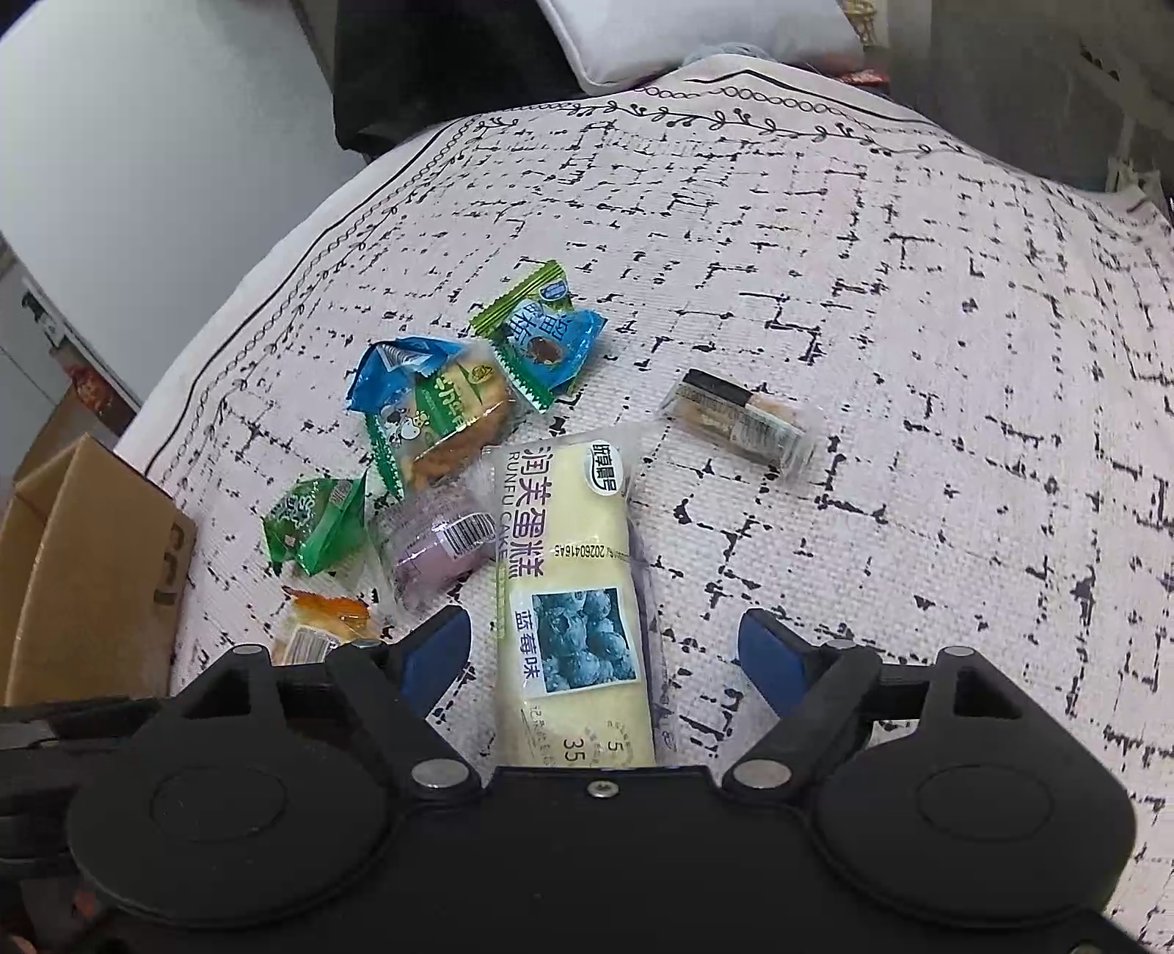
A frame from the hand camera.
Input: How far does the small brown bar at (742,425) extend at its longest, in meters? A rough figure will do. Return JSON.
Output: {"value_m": 0.05}
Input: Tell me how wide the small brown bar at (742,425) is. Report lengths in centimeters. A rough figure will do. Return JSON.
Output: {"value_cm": 2}
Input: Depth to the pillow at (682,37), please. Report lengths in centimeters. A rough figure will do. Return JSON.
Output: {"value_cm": 37}
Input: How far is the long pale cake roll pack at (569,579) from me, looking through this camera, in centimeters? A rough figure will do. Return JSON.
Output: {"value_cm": 14}
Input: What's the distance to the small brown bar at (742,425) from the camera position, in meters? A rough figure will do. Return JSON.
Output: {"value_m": 0.18}
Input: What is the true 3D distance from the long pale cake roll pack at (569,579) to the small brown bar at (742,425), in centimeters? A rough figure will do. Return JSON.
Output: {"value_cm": 8}
